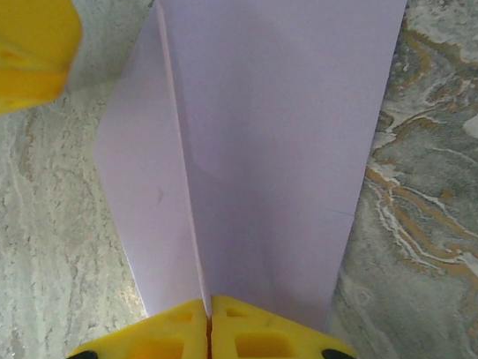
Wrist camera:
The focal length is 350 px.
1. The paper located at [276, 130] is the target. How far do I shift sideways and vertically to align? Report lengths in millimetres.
21 mm right and 40 mm up.
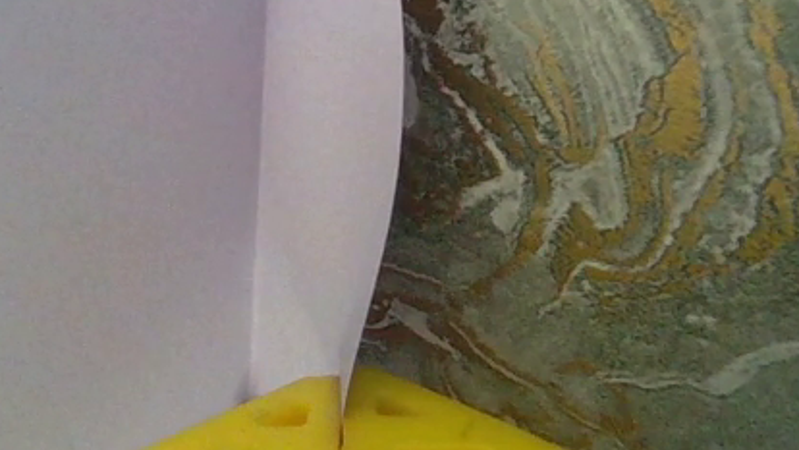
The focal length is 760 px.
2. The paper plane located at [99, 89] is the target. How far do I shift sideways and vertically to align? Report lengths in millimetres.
33 mm left and 32 mm up.
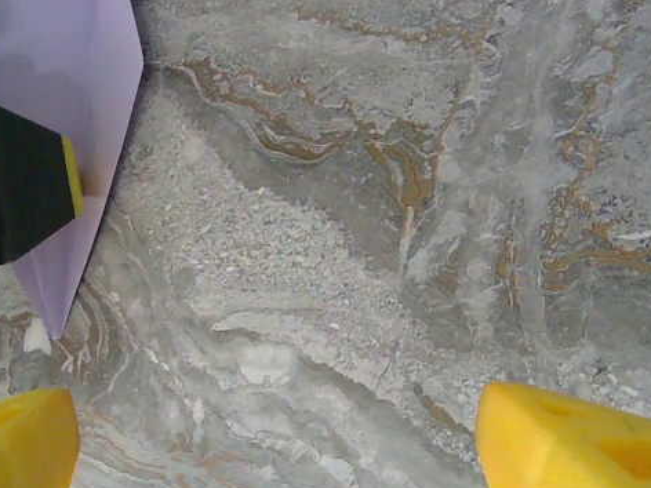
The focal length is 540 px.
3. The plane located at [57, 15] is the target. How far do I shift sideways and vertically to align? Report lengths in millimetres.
114 mm left and 43 mm up.
